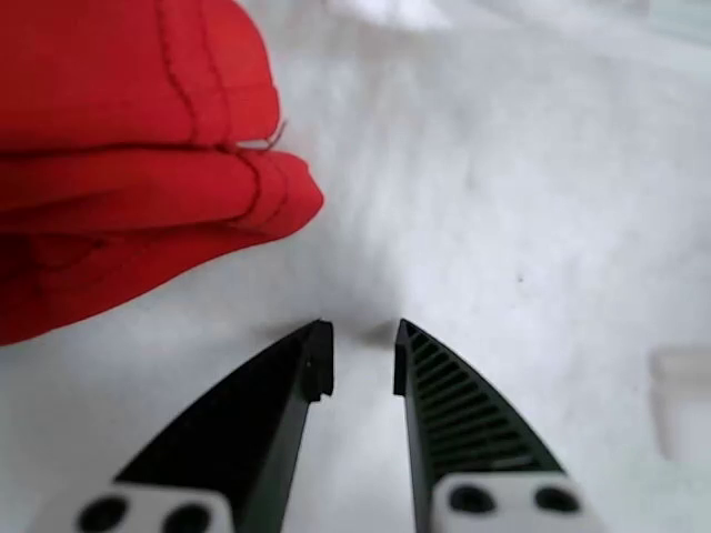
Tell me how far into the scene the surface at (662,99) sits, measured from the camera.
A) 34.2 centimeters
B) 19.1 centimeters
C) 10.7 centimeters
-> C) 10.7 centimeters
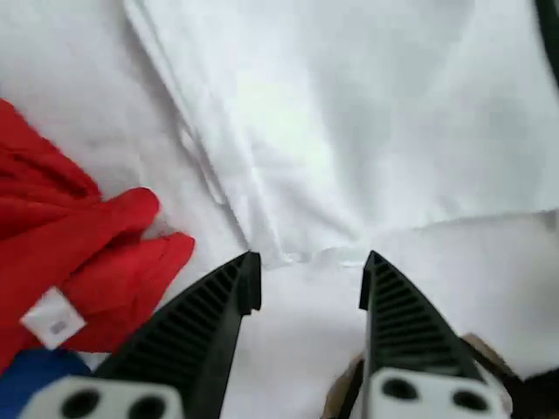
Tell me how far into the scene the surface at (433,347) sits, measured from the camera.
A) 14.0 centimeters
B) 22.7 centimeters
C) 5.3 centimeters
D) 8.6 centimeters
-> D) 8.6 centimeters
